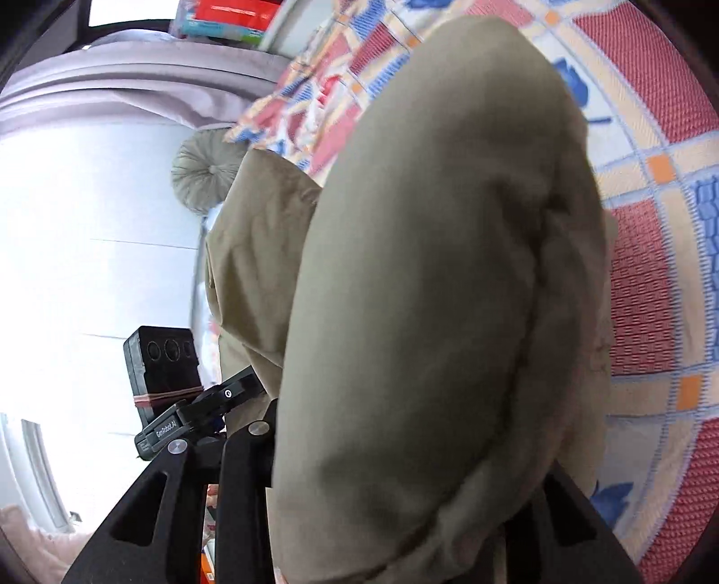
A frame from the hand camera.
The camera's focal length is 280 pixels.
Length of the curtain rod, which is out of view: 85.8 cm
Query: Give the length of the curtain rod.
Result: 85.8 cm
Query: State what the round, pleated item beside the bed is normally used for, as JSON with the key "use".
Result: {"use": "resting or leaning on for comfort"}
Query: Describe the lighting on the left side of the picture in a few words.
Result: Very bright, washed out
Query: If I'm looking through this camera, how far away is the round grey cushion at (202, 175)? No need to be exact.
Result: around 86 cm
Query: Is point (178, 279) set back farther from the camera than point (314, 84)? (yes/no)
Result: yes
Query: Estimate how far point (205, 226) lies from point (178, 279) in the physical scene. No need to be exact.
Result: around 23 cm
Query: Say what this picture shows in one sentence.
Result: A wide-angle, sideways view shows black gripper jaws around bunched olive-khaki fabric, with patchwork-patterned bedding behind it and a bright white area to the left.
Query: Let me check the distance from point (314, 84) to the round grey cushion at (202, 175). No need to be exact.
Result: around 62 cm
